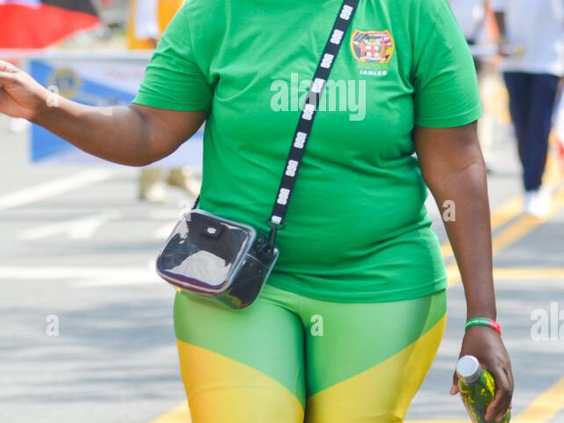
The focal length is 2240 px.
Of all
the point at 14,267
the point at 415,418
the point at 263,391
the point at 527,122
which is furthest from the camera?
the point at 527,122

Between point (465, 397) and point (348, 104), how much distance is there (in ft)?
2.01

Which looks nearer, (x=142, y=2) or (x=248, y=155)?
(x=248, y=155)

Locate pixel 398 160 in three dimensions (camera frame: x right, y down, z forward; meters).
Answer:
(0.22, -0.10, 4.30)

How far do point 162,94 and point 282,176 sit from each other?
0.32 meters

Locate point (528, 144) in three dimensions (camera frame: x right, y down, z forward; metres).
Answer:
(1.52, -0.41, 13.74)

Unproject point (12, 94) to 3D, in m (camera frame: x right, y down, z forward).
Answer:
(-0.49, -0.21, 4.08)

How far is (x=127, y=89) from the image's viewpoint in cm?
1195

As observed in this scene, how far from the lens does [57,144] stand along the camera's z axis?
40.4ft

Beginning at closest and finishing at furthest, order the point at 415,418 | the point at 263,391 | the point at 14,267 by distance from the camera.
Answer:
the point at 263,391 → the point at 415,418 → the point at 14,267

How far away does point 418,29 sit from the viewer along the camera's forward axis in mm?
4300

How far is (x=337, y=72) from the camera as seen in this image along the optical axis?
13.8ft

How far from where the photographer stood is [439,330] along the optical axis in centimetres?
442

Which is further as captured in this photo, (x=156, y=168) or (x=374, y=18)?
(x=156, y=168)

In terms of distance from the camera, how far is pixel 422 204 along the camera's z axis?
14.4 ft

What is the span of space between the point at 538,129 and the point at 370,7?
31.1 feet

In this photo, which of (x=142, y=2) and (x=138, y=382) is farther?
(x=142, y=2)

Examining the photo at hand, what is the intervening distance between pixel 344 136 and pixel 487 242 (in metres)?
0.39

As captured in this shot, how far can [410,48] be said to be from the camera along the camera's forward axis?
4.29 meters

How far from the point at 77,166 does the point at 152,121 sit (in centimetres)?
783

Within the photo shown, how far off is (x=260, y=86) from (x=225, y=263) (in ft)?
1.13

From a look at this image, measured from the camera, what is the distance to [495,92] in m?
24.3

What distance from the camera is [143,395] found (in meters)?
8.19
